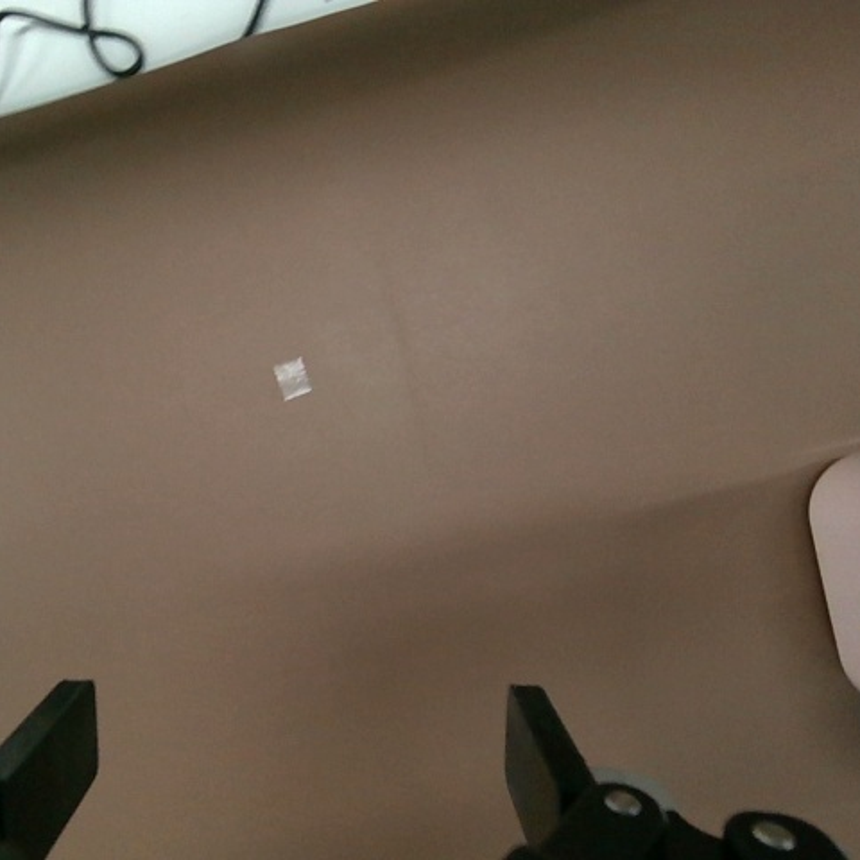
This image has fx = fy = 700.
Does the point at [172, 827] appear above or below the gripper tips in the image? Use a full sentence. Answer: In the image, the point at [172, 827] is below the gripper tips.
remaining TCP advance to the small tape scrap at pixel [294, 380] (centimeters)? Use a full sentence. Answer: Moving straight along its axis, the tool tip reaches the level of the small tape scrap at pixel [294, 380] after 40.4 cm.
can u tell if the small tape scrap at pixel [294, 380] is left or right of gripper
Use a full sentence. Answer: For alignment with the small tape scrap at pixel [294, 380], the direction of travel is left.
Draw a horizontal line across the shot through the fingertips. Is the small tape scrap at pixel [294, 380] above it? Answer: Yes.
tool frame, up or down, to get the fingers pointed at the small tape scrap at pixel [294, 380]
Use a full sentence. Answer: In the end effector's frame, pointing straight at the small tape scrap at pixel [294, 380] requires the gripper to move up.
